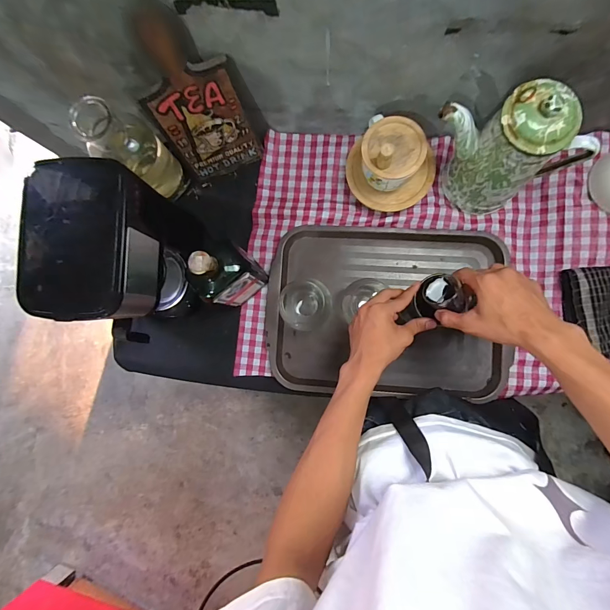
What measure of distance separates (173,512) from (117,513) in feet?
0.67

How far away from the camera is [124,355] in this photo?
2.102ft

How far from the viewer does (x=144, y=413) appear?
129.4 centimetres

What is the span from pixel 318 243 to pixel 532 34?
1.305 feet

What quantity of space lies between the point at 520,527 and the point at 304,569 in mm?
203

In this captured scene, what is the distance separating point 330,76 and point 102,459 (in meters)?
1.47

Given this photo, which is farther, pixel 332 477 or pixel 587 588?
pixel 332 477

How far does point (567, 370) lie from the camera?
32.4 cm

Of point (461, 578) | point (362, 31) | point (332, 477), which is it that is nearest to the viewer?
point (461, 578)

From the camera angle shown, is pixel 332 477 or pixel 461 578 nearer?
pixel 461 578

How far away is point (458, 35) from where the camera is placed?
40.8 centimetres

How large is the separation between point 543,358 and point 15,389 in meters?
1.72

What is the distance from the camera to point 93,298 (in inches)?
15.80

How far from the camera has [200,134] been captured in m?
0.55

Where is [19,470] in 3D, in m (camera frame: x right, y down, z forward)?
(-1.058, 0.612, 1.230)

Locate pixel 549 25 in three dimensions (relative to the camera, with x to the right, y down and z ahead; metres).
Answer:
(0.285, -0.325, 0.387)

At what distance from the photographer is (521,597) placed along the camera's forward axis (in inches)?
8.65

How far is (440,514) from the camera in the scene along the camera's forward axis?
0.922 feet

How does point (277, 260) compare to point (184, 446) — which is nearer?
point (277, 260)

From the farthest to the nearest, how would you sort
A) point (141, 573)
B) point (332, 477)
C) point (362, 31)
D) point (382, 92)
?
point (141, 573)
point (382, 92)
point (362, 31)
point (332, 477)

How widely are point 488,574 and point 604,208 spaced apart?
0.60 m

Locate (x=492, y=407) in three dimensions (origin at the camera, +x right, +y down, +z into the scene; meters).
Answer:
(0.297, 0.162, 0.526)

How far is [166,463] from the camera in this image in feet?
4.16
